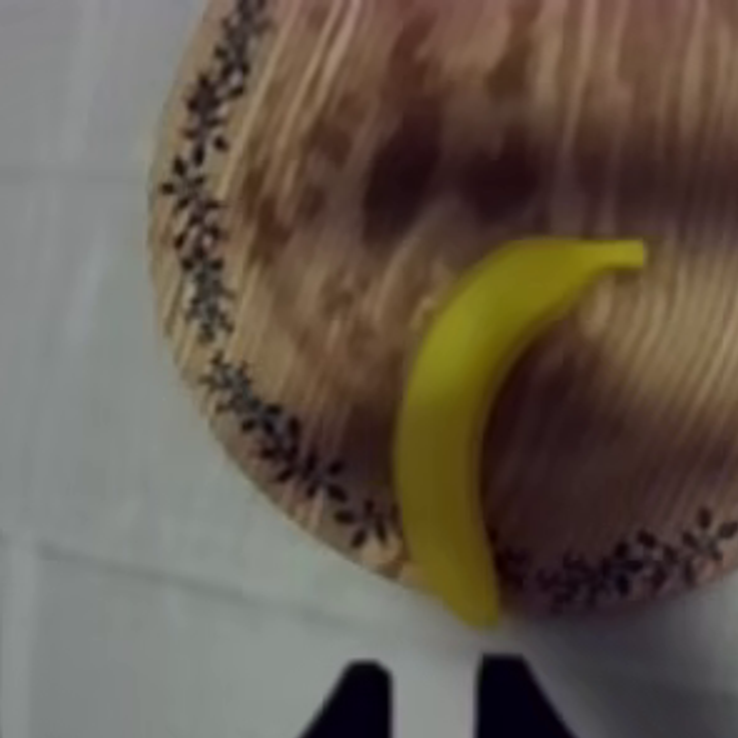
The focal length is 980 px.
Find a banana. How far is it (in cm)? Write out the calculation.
Position in the image: (516, 291)
Endpoints: (420, 573), (559, 238)
Size in the image = sqrt((559 - 420)**2 + (573 - 238)**2) = 363 px
Physical size ~ 12.6 cm
Distance = focal length * physical size / size in the image = 980 * 12.6 / 363 = 34.0 cm
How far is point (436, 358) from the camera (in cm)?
32.6
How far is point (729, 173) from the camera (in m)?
0.330
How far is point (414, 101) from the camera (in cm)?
35.1
